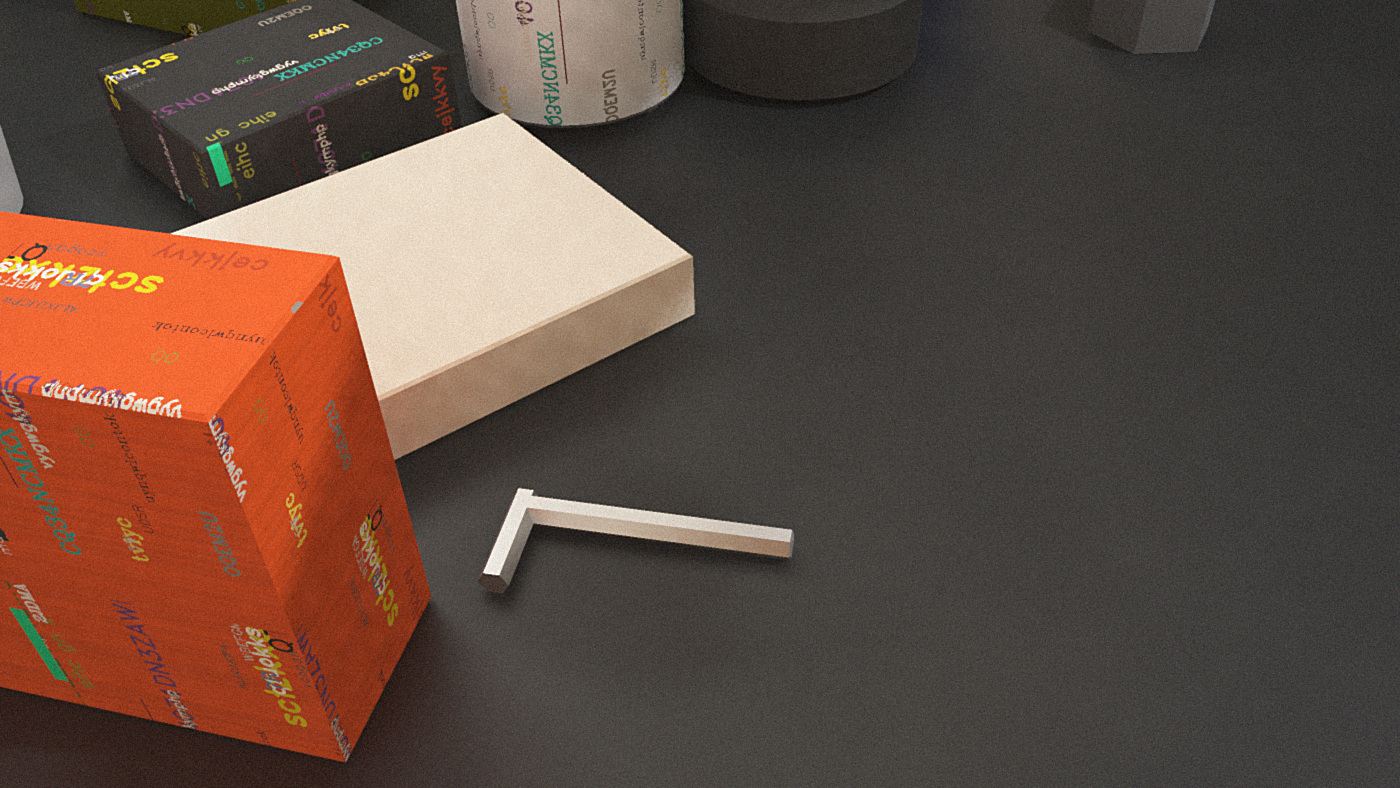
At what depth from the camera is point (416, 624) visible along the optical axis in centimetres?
24.6

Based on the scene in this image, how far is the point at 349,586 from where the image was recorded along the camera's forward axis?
0.701 feet

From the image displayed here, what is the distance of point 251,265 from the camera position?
0.626 feet

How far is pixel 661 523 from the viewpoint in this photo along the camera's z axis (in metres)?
0.258

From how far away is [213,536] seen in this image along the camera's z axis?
0.183 m

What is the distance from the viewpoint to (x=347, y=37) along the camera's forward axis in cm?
38.3

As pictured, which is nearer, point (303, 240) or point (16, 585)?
point (16, 585)

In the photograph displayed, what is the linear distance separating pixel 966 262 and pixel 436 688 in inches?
7.36

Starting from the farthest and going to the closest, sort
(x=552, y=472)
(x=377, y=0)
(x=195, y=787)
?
1. (x=377, y=0)
2. (x=552, y=472)
3. (x=195, y=787)

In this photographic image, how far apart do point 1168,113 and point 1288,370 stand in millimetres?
129

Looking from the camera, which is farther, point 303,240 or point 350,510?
point 303,240

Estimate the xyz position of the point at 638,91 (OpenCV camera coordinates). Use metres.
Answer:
(-0.020, -0.098, 0.388)

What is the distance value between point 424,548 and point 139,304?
0.095 m

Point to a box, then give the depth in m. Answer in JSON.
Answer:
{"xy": [279, 102], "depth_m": 0.352}

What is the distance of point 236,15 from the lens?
1.429ft

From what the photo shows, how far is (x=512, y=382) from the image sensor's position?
0.292 m

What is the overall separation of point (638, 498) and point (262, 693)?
0.092 metres

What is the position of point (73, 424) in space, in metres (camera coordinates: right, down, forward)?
(-0.090, 0.004, 0.173)
